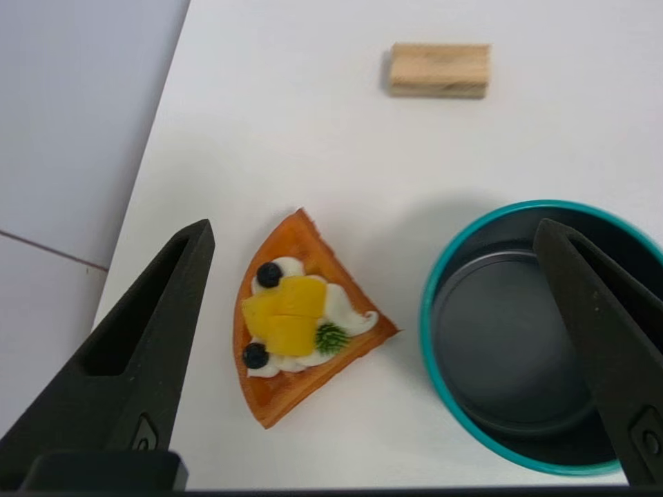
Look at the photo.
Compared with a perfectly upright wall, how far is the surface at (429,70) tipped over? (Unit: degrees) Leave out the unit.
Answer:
86
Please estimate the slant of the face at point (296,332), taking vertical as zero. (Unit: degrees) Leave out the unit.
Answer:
64
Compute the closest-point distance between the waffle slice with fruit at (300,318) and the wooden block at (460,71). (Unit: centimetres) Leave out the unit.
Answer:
10.3
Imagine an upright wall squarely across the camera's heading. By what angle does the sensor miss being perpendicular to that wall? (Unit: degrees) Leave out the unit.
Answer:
17
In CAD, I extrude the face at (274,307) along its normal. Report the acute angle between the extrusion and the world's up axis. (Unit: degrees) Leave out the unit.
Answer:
2
